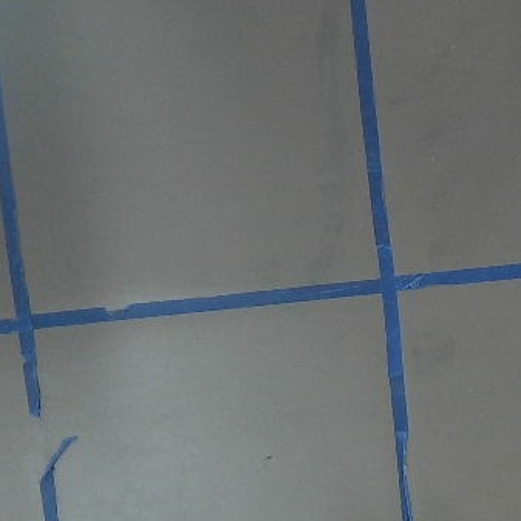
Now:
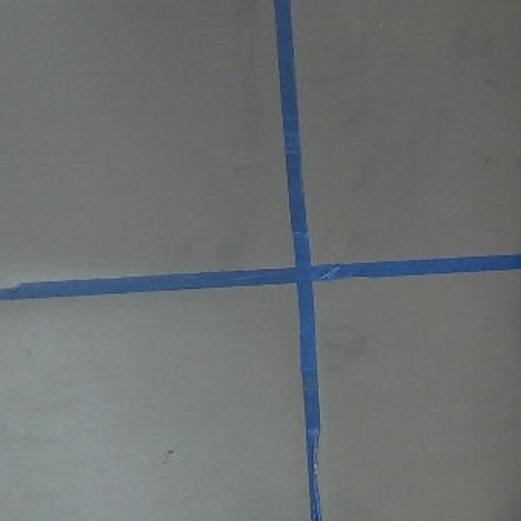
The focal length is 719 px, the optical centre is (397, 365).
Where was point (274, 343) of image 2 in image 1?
[362, 352]
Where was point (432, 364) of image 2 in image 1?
[513, 365]
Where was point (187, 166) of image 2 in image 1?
[278, 188]
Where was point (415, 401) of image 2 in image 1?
[498, 402]
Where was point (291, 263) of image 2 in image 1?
[376, 275]
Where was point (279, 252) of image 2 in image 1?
[364, 265]
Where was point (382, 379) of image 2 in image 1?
[466, 382]
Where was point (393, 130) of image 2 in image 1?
[468, 144]
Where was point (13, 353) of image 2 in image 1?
[123, 369]
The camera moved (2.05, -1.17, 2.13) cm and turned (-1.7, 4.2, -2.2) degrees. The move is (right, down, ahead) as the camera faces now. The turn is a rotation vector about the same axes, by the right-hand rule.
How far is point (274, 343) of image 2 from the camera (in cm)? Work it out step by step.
In image 1: (362, 352)
Lens distortion: small
Without the rotation = (362, 352) rotated by (1.7, -4.2, 2.2) degrees = (310, 328)
Disparity in x = 310 − 274 = 36 px
Pixels from centre = 310 − 397 = -87 px
Depth = (focal length × move right − pixels from centre × move ahead) ÷ disparity = (719 × 2.05 − (-87) × 2.13) ÷ 36 = (1473.95 − (-185.31)) ÷ 36 = 1659.26 ÷ 36 = 46.1 cm
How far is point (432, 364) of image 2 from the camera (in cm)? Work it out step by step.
In image 1: (513, 365)
Lens distortion: small
Without the rotation = (513, 365) rotated by (1.7, -4.2, 2.2) degrees = (460, 347)
Disparity in x = 460 − 432 = 28 px
Pixels from centre = 460 − 397 = 63 px
Depth = (focal length × move right − pixels from centre × move ahead) ÷ disparity = (719 × 2.05 − 63 × 2.13) ÷ 28 = (1473.95 − 134.19) ÷ 28 = 1339.76 ÷ 28 = 47.8 cm
